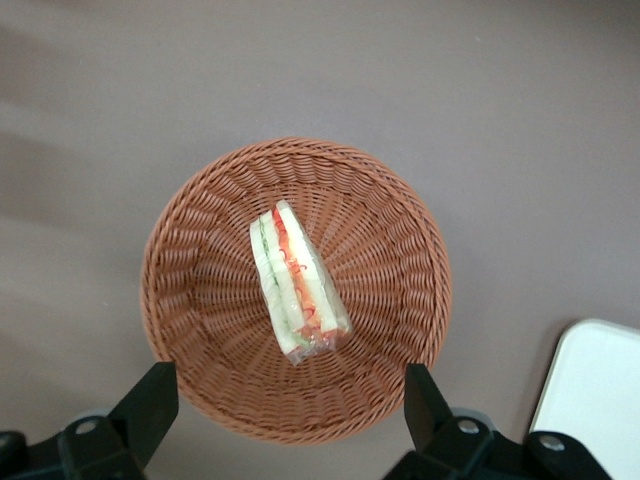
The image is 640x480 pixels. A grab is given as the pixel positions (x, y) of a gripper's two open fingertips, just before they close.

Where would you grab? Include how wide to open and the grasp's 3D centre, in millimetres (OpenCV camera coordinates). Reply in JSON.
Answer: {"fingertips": [[264, 327], [343, 289]], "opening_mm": 73, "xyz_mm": [-16, 52, 320]}

